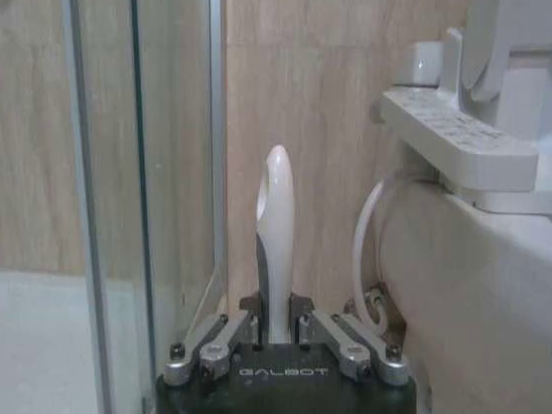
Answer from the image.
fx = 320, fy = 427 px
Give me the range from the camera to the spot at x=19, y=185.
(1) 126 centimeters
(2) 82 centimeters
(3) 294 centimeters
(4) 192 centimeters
(2) 82 centimeters

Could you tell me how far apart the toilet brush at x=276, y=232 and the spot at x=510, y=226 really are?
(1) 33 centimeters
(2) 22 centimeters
(1) 33 centimeters

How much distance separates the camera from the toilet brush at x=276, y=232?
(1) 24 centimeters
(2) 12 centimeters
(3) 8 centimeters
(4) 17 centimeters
(4) 17 centimeters

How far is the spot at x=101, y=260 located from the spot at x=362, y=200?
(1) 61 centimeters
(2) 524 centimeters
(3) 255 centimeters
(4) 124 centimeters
(1) 61 centimeters

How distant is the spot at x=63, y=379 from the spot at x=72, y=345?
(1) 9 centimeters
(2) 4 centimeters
(1) 9 centimeters

